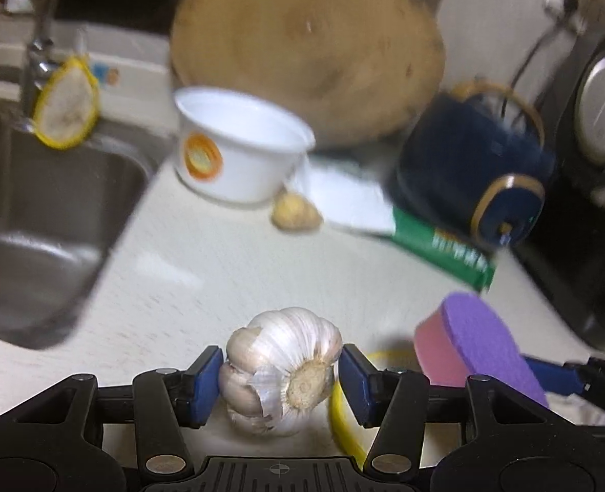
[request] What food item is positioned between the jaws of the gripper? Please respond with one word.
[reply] Garlic
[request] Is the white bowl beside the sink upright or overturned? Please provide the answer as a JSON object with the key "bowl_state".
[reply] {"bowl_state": "upright"}
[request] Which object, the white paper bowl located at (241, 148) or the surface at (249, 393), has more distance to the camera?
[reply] Looks like the white paper bowl located at (241, 148).
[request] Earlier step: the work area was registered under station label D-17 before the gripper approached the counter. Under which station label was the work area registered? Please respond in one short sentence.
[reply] The work area was registered under station label D-17.
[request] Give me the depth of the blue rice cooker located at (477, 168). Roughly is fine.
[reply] 17 inches or so.
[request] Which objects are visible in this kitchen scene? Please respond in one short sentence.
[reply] The scene contains a sink, a white bowl, a round wooden board, a dark blue appliance, a green and white packet, a garlic bulb and a purple and pink sponge-like object.
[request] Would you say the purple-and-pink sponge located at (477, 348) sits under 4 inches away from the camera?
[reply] No.
